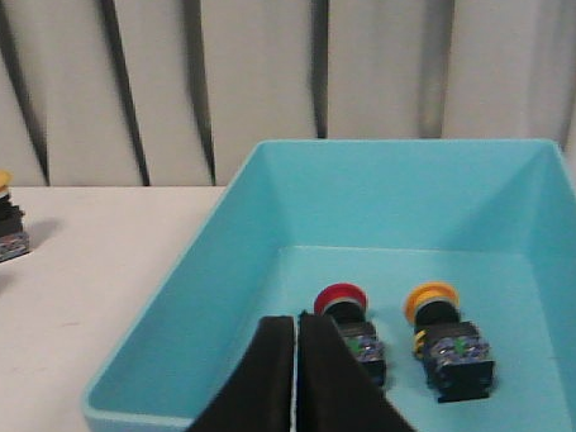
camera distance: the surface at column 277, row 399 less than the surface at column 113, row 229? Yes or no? yes
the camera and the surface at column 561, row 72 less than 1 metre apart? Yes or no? yes
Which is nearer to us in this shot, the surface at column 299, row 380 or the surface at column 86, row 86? surface at column 299, row 380
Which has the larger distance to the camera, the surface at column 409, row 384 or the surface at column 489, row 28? surface at column 489, row 28
